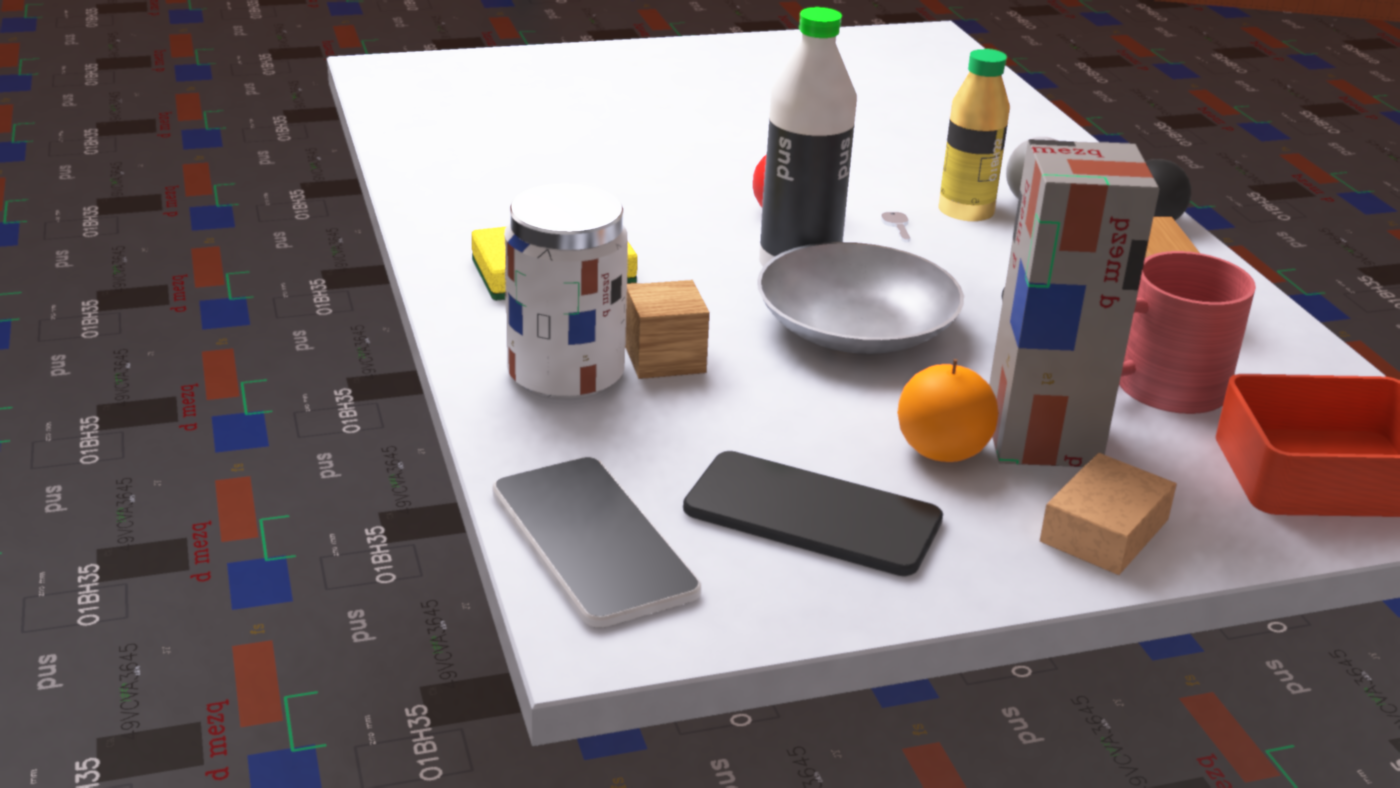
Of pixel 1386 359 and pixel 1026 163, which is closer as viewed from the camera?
pixel 1026 163

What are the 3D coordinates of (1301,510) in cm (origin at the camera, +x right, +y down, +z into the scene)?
(38.3, 7.4, 107.9)

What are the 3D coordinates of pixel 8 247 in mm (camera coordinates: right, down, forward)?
(-1233, -261, 3021)

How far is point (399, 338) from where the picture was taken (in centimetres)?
281.1

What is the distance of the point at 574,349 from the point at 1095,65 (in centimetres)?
321.9

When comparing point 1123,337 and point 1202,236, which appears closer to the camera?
point 1123,337

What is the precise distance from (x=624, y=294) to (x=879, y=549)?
26.1cm

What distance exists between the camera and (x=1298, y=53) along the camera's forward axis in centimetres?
422.6

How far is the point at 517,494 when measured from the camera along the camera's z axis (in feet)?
3.43

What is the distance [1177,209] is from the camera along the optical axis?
1411 mm

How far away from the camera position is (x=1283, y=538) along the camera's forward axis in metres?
1.06

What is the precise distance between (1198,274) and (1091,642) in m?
0.34

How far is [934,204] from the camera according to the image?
1458 millimetres

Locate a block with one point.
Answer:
(666, 329)

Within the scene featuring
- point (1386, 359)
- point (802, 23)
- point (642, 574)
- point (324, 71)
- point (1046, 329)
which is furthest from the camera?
point (324, 71)

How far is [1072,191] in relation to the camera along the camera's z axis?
101.3 cm

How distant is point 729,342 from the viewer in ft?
4.06

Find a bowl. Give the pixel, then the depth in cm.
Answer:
[860,296], 129.8 cm

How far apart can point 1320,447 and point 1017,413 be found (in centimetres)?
22.2
